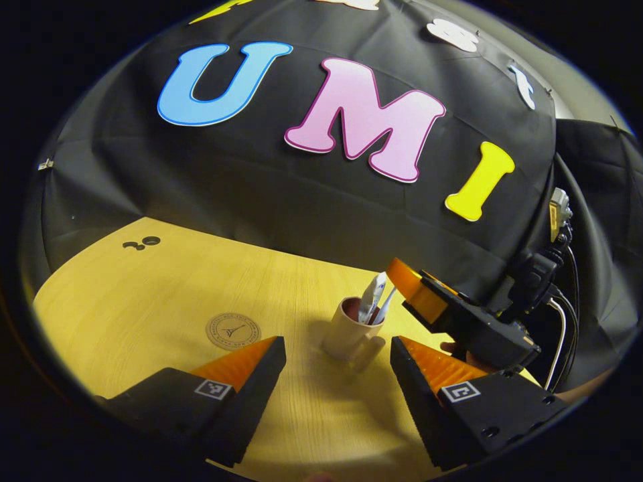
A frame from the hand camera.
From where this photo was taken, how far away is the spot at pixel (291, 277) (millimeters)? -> 528 mm.
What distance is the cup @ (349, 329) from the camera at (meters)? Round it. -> 0.28 m, roughly.
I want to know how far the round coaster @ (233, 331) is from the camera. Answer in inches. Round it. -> The round coaster @ (233, 331) sits about 12 in away.
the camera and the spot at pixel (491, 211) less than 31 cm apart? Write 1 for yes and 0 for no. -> 0
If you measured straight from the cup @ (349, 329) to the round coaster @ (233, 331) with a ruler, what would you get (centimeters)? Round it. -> ~19 cm
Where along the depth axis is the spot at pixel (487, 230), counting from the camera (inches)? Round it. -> 23 in.
